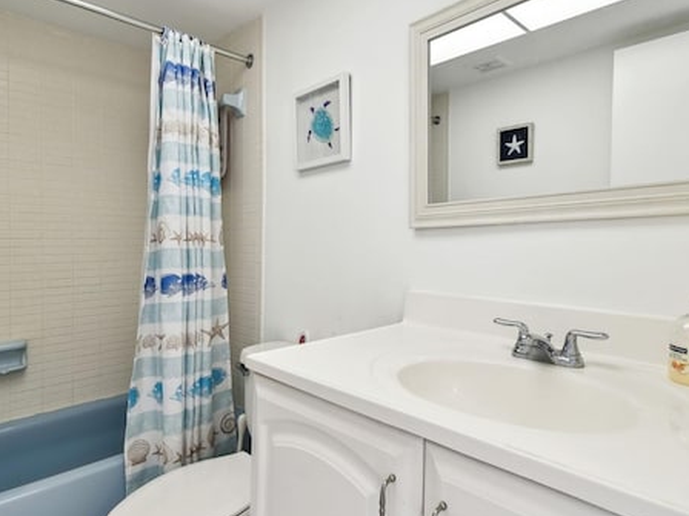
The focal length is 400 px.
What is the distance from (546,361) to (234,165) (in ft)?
5.53

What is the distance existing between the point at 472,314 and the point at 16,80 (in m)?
2.25

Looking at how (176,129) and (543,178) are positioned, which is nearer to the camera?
(543,178)

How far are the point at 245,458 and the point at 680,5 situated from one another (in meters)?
1.74

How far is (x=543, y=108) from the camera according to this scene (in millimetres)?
968

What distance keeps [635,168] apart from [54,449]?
2447mm

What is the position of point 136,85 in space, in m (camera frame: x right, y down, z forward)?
(-1.12, -0.94, 2.26)

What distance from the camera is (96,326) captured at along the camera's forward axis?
7.07 feet

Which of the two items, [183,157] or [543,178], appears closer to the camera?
[543,178]

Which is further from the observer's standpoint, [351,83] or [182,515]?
[351,83]

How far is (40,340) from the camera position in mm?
2013

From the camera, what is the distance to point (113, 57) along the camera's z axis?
219cm

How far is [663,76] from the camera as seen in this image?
0.78m

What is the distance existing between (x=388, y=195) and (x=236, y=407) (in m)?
1.32

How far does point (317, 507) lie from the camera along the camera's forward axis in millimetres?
752

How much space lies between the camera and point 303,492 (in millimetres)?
787

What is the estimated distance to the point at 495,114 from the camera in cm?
107

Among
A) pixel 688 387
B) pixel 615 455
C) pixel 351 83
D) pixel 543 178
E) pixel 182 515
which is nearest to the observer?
pixel 615 455

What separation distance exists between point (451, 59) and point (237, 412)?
1.73 metres

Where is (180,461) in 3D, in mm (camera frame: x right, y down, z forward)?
(-620, 783, 1628)

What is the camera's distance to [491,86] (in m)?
1.07

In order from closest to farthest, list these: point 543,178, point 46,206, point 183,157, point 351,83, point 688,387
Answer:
point 688,387
point 543,178
point 351,83
point 183,157
point 46,206

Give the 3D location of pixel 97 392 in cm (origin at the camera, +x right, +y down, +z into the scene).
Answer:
(-122, 67, 215)
